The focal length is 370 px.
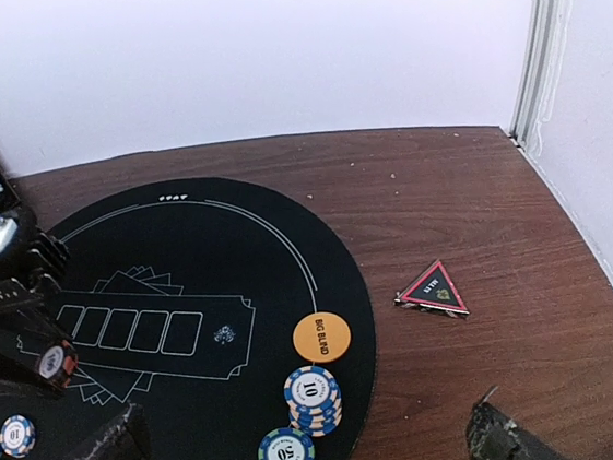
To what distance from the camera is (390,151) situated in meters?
0.512

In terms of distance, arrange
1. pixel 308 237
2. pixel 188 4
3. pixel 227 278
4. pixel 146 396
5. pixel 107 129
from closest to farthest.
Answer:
1. pixel 146 396
2. pixel 227 278
3. pixel 308 237
4. pixel 188 4
5. pixel 107 129

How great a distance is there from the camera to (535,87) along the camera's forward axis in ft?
1.613

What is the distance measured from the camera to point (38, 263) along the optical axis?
0.133 m

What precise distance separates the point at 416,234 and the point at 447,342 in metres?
0.133

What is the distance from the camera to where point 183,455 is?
23.6cm

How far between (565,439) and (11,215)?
39.7 cm

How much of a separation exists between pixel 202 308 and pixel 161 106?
360 millimetres

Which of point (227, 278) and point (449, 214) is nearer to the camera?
point (227, 278)

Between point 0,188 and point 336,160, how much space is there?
588mm

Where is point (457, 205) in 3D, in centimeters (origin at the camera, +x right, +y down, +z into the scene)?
(18.0, -2.9, 41.7)

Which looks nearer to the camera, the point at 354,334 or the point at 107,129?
the point at 354,334

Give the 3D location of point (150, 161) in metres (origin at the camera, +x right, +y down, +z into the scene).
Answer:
(-0.251, -0.111, 0.554)

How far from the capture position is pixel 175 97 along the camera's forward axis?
0.527m

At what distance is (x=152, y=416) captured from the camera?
25.9cm

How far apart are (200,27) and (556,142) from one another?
1.859 feet

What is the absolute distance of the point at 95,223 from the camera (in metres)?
0.448

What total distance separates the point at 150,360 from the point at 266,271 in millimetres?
142

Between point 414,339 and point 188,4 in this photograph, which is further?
point 188,4

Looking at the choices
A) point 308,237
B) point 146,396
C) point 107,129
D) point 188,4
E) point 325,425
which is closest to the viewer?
point 325,425

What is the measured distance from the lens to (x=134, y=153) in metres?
0.580

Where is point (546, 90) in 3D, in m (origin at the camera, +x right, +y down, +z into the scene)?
(0.384, -0.224, 0.478)

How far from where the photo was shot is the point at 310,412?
0.246 meters
